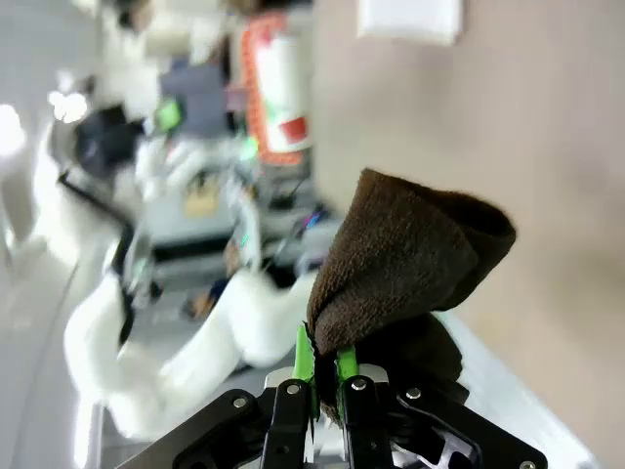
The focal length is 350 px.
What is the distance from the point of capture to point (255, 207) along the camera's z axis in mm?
2279

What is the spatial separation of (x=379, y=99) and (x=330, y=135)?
0.708ft

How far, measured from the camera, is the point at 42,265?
237.3cm

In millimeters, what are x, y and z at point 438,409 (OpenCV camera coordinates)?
(35, 47, 88)

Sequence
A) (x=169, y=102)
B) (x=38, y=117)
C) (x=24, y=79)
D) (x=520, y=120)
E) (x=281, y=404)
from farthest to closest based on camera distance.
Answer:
(x=38, y=117), (x=24, y=79), (x=169, y=102), (x=520, y=120), (x=281, y=404)

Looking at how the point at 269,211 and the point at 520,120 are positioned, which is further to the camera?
the point at 269,211

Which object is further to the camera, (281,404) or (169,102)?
(169,102)

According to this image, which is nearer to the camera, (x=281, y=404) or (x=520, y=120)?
(x=281, y=404)

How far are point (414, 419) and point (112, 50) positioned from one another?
17.285ft

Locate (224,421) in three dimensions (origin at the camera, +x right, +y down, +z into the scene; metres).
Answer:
(-0.024, 0.048, 0.085)

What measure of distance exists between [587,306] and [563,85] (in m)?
0.197

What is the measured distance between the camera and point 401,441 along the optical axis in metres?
0.092

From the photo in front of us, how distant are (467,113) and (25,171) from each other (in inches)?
121.75

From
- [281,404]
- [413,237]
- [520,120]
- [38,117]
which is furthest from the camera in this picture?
[38,117]

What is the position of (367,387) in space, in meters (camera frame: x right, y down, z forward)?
(0.016, 0.043, 0.098)

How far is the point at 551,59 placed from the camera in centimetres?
24.0

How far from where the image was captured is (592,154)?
0.227m

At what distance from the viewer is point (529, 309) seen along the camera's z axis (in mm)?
319

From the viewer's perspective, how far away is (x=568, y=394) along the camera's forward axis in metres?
0.267

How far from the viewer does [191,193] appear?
301.3cm

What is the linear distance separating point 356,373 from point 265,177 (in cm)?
210.2

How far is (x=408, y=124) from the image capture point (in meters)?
0.477

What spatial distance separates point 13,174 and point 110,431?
216.1cm
